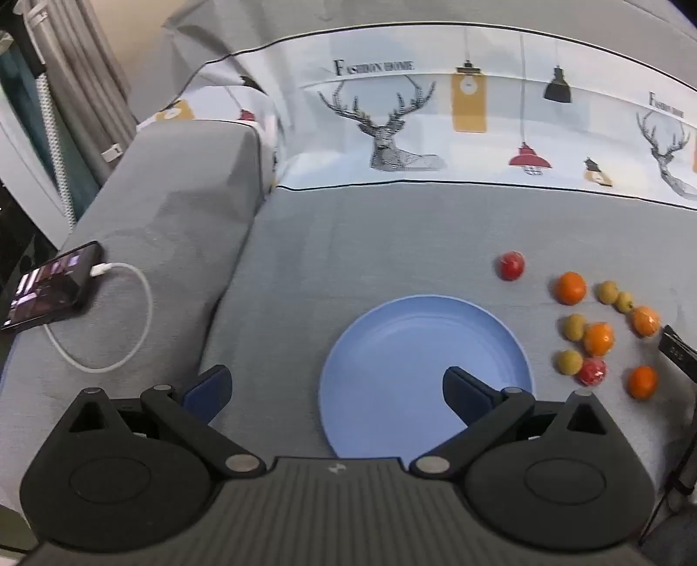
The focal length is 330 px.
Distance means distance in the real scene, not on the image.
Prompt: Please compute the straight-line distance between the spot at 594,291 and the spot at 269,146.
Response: 48.3 cm

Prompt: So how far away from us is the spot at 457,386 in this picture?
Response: 12.2 cm

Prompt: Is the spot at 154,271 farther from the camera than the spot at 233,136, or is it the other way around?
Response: the spot at 233,136

